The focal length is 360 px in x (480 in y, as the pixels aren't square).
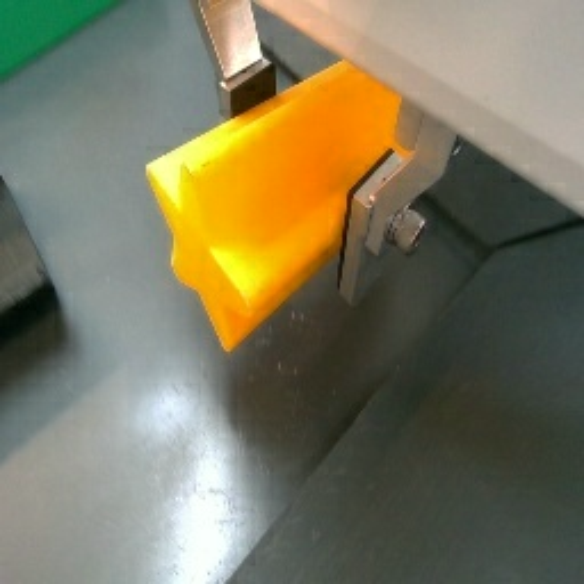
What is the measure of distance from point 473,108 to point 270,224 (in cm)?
7.1

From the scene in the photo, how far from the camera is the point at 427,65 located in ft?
0.209

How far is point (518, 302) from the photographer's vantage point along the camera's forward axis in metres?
0.167

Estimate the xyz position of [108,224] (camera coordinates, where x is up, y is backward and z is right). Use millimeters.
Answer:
(31, -214, -107)

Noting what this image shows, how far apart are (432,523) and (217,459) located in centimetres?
9.0

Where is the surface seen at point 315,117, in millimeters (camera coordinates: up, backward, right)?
(48, -131, 11)

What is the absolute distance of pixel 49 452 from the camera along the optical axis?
0.156m

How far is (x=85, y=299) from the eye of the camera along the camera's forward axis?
19.1 centimetres

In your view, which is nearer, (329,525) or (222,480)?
(329,525)

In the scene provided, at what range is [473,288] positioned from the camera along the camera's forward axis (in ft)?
0.631

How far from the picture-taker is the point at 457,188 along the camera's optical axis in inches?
8.62

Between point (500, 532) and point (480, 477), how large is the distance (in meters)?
0.016

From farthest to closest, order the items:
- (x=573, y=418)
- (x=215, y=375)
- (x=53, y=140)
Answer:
(x=53, y=140)
(x=215, y=375)
(x=573, y=418)

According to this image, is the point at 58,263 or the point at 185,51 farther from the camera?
the point at 185,51

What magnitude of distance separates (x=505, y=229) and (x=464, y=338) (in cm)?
7.3

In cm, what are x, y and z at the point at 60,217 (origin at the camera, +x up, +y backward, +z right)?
(3.4, -21.5, -13.7)

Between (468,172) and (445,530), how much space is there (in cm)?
16.7

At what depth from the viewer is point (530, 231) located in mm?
198

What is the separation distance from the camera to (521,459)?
11.1cm

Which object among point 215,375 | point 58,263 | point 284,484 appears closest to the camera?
point 284,484

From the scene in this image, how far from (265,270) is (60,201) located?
0.173 metres

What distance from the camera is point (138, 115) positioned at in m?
0.262

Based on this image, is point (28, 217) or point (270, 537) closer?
point (270, 537)
